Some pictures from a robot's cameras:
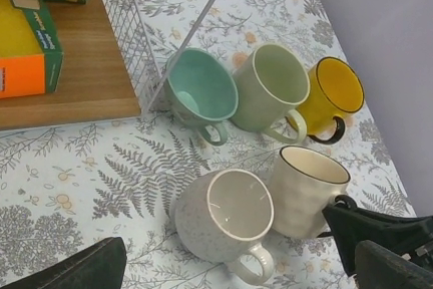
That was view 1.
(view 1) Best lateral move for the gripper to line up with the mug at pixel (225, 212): left.
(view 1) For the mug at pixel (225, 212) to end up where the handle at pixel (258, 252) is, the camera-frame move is 4 cm to the right, 4 cm down and 5 cm back.
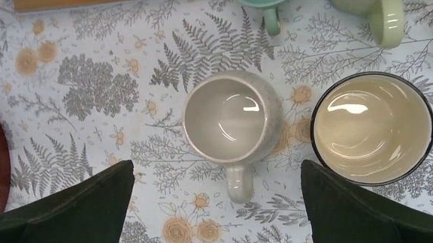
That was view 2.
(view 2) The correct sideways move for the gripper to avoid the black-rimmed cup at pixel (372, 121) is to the left.
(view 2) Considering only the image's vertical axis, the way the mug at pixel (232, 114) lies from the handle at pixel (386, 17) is down.
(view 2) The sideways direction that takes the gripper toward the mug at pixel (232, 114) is right.
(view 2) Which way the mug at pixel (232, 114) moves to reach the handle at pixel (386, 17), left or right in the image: right.
